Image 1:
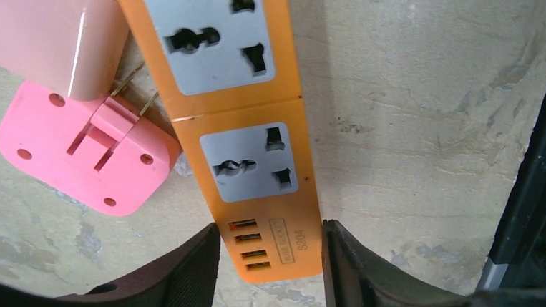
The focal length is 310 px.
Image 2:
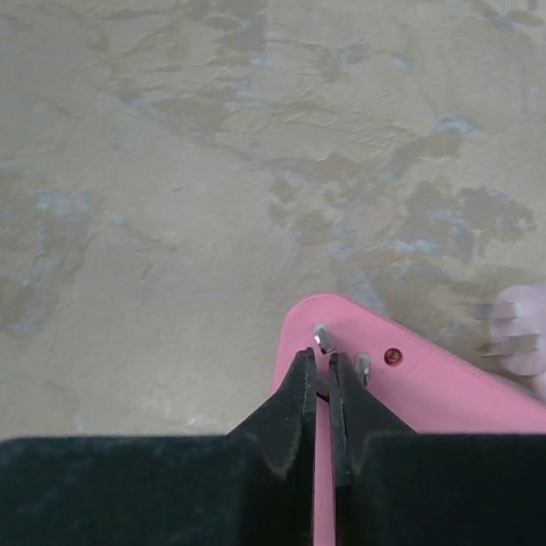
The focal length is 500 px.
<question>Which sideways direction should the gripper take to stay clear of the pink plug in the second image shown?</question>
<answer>left</answer>
